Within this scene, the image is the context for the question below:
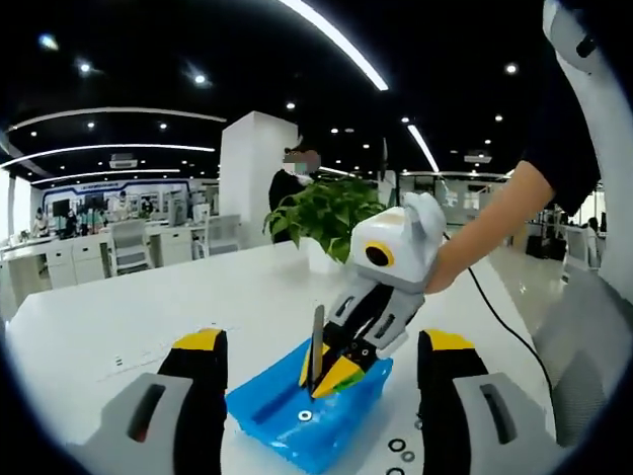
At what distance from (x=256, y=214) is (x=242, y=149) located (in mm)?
1114

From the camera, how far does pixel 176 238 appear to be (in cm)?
213.0

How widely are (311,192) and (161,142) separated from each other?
496.8cm

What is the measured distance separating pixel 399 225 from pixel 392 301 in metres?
0.072

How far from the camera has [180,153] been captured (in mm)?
4342

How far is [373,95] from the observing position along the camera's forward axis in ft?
9.397

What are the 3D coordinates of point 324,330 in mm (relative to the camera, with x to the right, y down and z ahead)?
(7, 89, 192)

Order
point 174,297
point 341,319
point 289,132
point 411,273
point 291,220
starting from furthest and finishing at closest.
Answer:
point 289,132 → point 291,220 → point 174,297 → point 341,319 → point 411,273

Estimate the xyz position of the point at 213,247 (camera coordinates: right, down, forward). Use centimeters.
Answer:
(-124.9, 12.3, 237.5)

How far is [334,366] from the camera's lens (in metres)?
0.157

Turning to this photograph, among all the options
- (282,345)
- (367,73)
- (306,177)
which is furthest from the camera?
(367,73)

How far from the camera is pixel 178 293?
0.510 m

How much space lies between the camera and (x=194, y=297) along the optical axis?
0.499 meters

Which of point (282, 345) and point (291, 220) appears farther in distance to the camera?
point (291, 220)

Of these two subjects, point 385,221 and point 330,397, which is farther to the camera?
point 330,397

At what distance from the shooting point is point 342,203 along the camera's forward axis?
605mm

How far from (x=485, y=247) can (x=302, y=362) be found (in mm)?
275

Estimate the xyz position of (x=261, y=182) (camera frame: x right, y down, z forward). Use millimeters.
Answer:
(-857, -854, 3200)

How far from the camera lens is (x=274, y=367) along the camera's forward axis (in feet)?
0.705

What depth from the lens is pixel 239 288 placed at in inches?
22.95

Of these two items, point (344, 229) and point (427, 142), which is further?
point (427, 142)

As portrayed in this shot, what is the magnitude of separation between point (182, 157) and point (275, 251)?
5.281m

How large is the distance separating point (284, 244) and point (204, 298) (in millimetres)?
779
